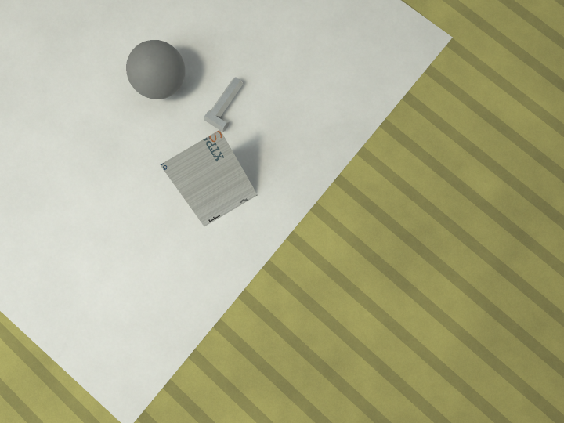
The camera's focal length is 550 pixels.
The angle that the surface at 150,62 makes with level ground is 10 deg.
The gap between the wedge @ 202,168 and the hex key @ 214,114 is 1.6 cm.
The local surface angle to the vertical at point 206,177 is 37 deg.
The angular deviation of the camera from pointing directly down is 10 deg.
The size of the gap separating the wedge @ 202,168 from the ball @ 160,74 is 5.8 cm.
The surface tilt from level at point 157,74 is 36 deg.
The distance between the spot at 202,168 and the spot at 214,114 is 6.0 cm.
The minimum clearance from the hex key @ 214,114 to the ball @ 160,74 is 2.8 cm.
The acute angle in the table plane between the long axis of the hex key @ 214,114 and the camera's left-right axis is 57 deg.
